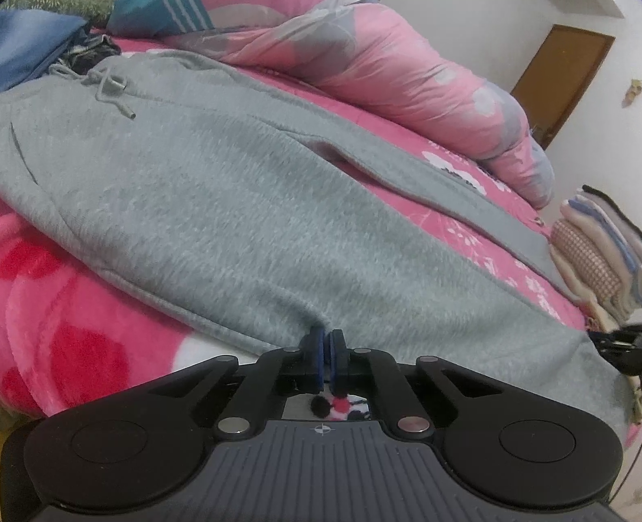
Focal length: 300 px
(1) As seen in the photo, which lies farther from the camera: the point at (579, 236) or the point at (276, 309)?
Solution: The point at (579, 236).
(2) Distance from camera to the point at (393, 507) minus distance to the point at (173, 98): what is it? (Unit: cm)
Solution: -24.7 cm.
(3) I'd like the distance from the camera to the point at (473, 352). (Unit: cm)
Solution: 19.7 cm.
